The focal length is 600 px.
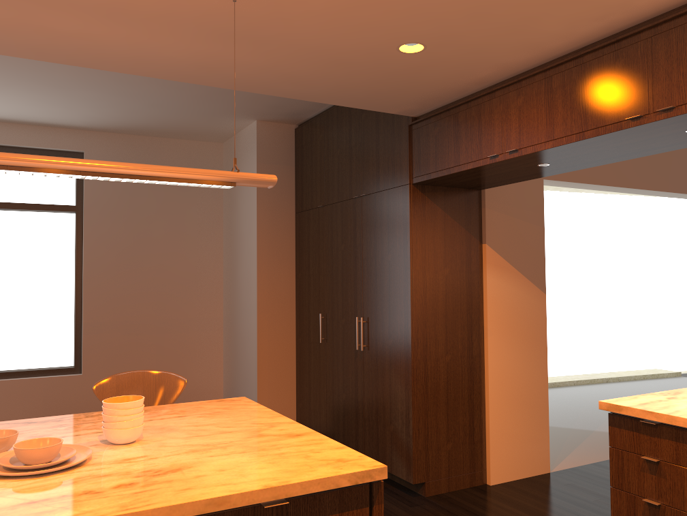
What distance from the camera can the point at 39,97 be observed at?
16.2 feet

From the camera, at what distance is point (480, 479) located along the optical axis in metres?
4.33

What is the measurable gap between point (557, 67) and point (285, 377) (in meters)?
3.77

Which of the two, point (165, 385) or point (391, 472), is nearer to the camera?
point (165, 385)

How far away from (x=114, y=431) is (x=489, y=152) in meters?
2.46

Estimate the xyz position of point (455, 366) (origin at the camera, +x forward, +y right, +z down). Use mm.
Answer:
(4267, 789, 765)

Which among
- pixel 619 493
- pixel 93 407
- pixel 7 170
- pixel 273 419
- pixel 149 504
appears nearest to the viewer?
pixel 149 504

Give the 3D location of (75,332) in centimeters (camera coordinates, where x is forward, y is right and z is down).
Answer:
(596, -265, 73)

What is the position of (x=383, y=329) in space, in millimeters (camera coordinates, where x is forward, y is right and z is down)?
(4409, 293, 522)

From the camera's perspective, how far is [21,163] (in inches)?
75.7

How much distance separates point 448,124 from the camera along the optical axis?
380cm

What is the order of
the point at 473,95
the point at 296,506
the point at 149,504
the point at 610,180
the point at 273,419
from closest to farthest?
the point at 149,504
the point at 296,506
the point at 273,419
the point at 473,95
the point at 610,180

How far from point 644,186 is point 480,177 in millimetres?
2230

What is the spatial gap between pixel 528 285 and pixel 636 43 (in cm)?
226

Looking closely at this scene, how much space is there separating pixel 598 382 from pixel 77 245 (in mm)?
7028

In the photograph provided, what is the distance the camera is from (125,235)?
614 cm

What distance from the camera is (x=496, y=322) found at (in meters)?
4.42

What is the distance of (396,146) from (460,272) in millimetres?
1008

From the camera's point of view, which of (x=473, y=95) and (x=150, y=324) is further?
(x=150, y=324)

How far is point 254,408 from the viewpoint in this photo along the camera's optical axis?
264 centimetres

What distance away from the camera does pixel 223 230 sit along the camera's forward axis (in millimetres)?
6556

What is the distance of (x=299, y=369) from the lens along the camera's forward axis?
5.70m

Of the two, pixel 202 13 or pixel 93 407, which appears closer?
pixel 202 13
